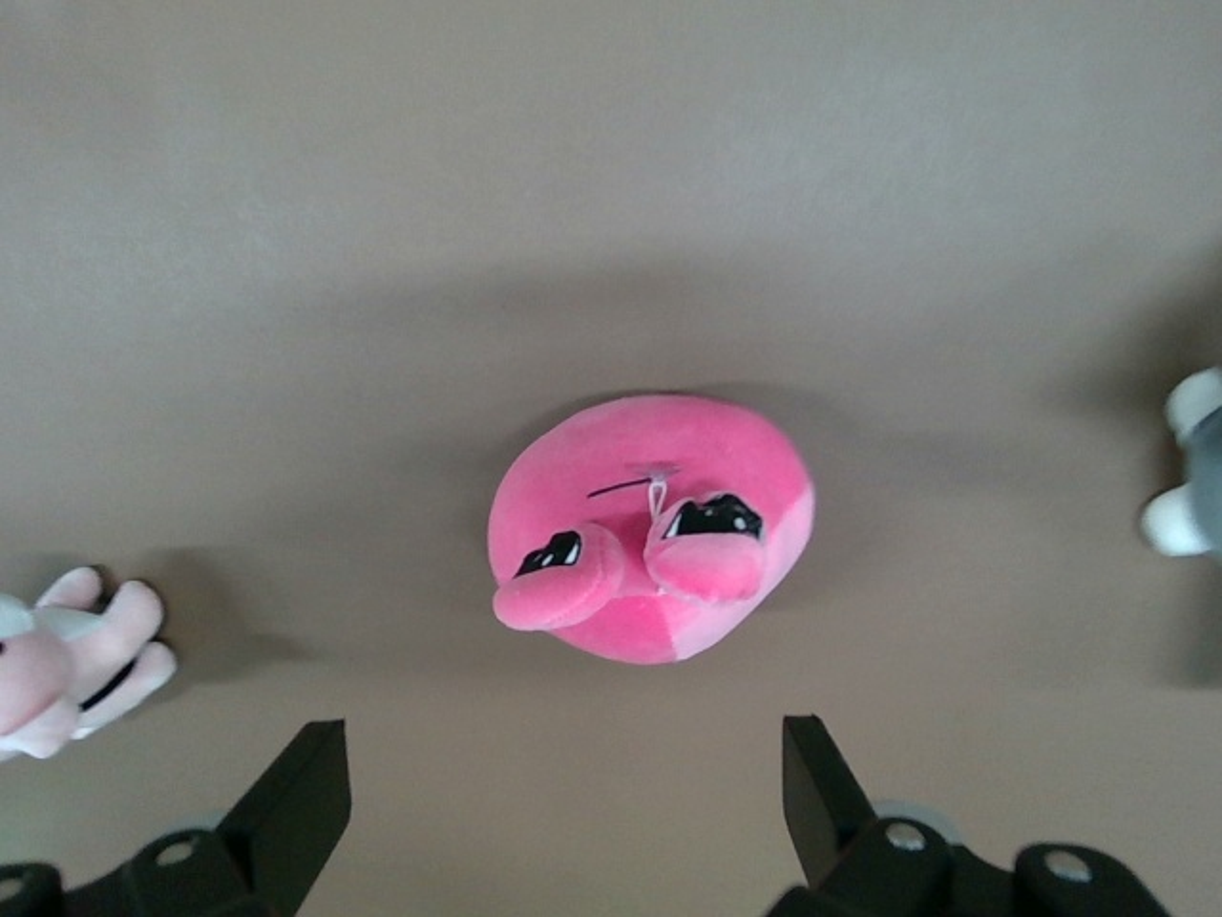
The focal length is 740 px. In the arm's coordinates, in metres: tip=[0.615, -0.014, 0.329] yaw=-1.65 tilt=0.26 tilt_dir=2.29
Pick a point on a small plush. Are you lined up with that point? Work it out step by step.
Small plush: pixel (652, 516)
Going straight down, the gripper lands at: (668, 449)
Offset right in the picture ≈ -0.004 m
Offset up in the picture ≈ -0.023 m
Picture right, in the arm's axes = (cos(yaw), sin(yaw)) = (cos(-1.65), sin(-1.65)) = (-0.079, -0.997)
Picture up, in the arm's axes = (-sin(yaw), cos(yaw)) = (0.997, -0.079)
Move = offset right × picture right + offset up × picture up = -0.004 × (-0.079, -0.997) + (-0.023) × (0.997, -0.079) = (-0.023, 0.006) m
Goal = tip + move = (0.615, -0.014) + (-0.023, 0.006) = (0.592, -0.008) m
Distance to move = √((-0.023)² + 0.006²) = 0.024 m
Lined up (within 0.02 m)? 0.024 ≥ 0.02, so no
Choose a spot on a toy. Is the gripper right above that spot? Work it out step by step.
Toy: pixel (1180, 524)
Going straight down, the gripper lands at: (668, 449)
Offset right in the picture ≈ 0.295 m
Offset up in the picture ≈ -0.062 m
Picture right, in the arm's axes = (cos(yaw), sin(yaw)) = (cos(-1.65), sin(-1.65)) = (-0.079, -0.997)
Picture up, in the arm's axes = (-sin(yaw), cos(yaw)) = (0.997, -0.079)
Move = offset right × picture right + offset up × picture up = 0.295 × (-0.079, -0.997) + (-0.062) × (0.997, -0.079) = (-0.085, -0.289) m
Goal = tip + move = (0.615, -0.014) + (-0.085, -0.289) = (0.530, -0.303) m
Distance to move = √((-0.085)² + (-0.289)²) = 0.301 m
Lined up (within 0.02 m)? 0.301 ≥ 0.02, so no
